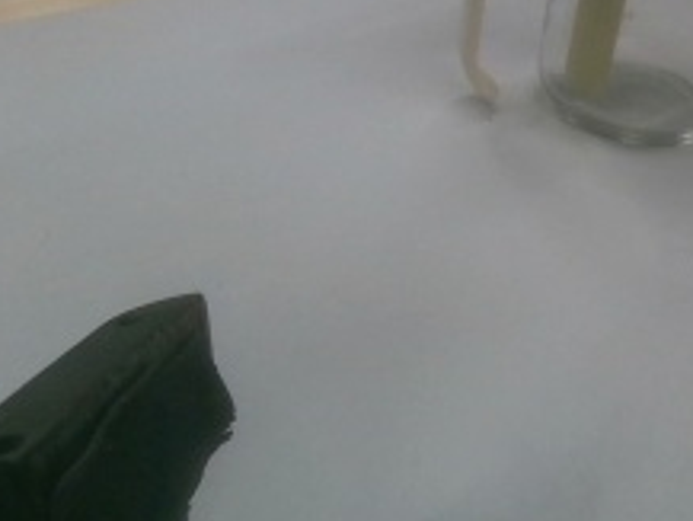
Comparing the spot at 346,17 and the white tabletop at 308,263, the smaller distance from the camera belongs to the white tabletop at 308,263.
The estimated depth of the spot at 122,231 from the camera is 23.3 cm.
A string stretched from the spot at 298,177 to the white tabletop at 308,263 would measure 4.6 cm.
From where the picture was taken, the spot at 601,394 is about 17.3 cm away.
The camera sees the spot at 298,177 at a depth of 25.1 cm.
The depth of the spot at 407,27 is 34.3 cm.
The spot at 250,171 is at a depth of 25.6 cm.
